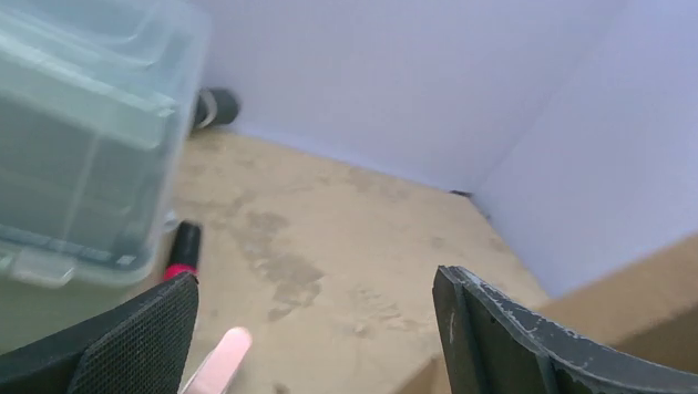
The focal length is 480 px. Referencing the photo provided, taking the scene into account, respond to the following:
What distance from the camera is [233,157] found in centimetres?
64.9

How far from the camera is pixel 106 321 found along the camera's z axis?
9.7 cm

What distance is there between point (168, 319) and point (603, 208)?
88.2 cm

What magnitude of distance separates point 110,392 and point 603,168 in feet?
3.030

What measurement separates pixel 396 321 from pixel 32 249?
0.391 m

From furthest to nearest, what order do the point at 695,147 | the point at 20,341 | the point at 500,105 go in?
the point at 500,105 > the point at 695,147 > the point at 20,341

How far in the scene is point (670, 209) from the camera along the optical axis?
2.492 ft

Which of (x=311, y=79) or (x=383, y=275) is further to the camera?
(x=311, y=79)

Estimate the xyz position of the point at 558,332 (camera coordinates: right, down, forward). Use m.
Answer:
(0.041, 0.027, 0.094)

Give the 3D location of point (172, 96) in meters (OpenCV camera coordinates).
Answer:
(-0.091, -0.052, 0.245)

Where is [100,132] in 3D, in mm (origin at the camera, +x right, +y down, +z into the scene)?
(-117, -31, 223)

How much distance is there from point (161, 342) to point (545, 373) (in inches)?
3.27

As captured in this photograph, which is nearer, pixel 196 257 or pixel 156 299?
pixel 156 299

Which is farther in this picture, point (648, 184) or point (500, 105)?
point (500, 105)

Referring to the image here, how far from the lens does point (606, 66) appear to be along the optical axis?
0.882 metres

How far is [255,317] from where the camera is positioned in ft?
1.466

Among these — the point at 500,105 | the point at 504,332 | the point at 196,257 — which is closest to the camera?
the point at 504,332

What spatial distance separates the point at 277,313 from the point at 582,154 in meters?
0.693

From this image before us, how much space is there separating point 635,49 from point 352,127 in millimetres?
523

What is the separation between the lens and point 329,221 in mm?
647

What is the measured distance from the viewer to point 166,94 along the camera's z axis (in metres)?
0.243

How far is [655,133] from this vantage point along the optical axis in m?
0.796

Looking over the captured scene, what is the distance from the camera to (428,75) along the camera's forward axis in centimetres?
82.7
